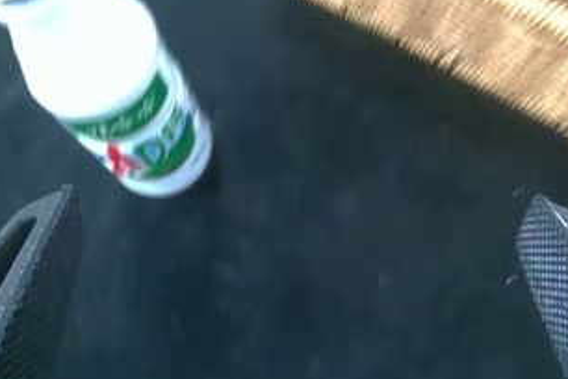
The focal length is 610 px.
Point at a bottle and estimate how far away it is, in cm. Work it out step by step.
Location: (93, 73)
Edge pixels: (38, 104), (142, 0)
Size in pixels = √((142 - 38)² + (104 - 0)²) = 147 px
Actual size ≈ 5.3 cm
Distance = focal length · actual size / size in pixels = 610 · 5.3 / 147 = 22.0 cm
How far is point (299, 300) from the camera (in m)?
0.28
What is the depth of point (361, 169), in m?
0.29
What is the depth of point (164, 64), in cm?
23.2
